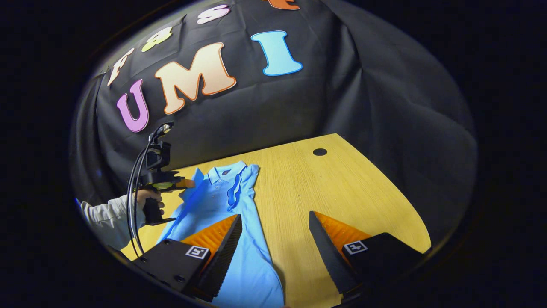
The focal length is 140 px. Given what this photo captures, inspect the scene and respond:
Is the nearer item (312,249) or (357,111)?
(312,249)

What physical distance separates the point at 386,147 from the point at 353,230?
0.768m

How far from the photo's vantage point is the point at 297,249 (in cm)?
20.8

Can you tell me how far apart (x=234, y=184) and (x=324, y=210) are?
0.882 ft

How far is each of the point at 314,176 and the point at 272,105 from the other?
35.8 centimetres

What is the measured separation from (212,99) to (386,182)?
697 millimetres

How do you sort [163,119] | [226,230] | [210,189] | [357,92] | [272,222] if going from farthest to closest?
[357,92], [163,119], [210,189], [272,222], [226,230]

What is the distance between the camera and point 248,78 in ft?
1.484

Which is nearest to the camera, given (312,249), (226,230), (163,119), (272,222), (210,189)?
(226,230)

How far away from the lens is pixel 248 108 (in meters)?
0.519

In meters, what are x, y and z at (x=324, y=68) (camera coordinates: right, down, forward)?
(0.228, -0.451, 0.454)

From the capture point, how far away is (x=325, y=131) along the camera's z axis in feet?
2.083

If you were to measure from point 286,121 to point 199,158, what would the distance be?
0.464 meters

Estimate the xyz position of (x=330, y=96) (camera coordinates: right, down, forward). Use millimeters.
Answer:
(263, -323, 538)

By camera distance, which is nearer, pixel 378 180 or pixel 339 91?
pixel 378 180

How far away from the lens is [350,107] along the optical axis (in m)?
0.572

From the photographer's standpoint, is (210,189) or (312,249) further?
(210,189)

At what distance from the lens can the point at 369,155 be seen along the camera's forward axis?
0.708 meters

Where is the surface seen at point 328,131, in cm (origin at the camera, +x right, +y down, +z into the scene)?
(27.7, -14.9, 63.4)

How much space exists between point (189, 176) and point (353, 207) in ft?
2.062

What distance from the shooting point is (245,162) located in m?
0.543

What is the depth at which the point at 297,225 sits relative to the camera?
26.1 centimetres

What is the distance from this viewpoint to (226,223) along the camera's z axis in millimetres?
116
